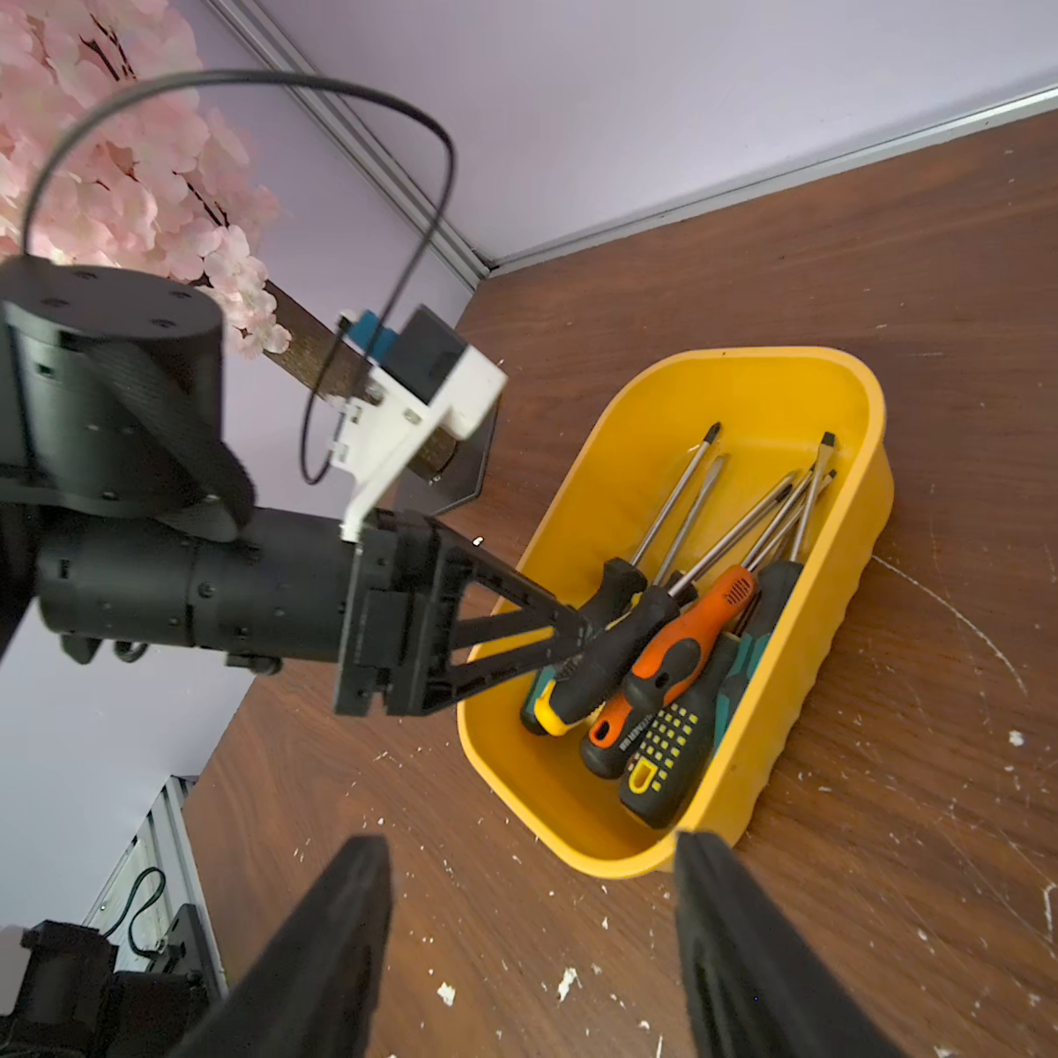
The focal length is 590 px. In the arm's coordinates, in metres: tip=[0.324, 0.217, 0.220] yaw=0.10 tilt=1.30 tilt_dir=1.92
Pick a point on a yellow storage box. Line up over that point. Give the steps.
Yellow storage box: pixel (775, 394)
Going straight down, the gripper lands at: (895, 1010)
Gap right in the image ≈ 0.052 m (measured parallel to the ground, though from here the point appears left of the landing spot)
Gap up in the image ≈ 0.246 m
Image right, in the arm's axes = (cos(yaw), sin(yaw)) = (cos(0.10), sin(0.10)) = (0.995, 0.100)
Image up, in the arm's axes = (-sin(yaw), cos(yaw)) = (-0.100, 0.995)
Move = gap right * image right + gap up * image up = 0.052 * (0.995, 0.100) + 0.246 * (-0.100, 0.995) = (0.027, 0.250) m
New position = tip + move = (0.324, 0.217) + (0.027, 0.250) = (0.351, 0.467) m
Length of the move = sqrt(0.027^2 + 0.250^2) = 0.251 m
Lined up before the move (within 0.02 m)? 0.251 >= 0.02, so no
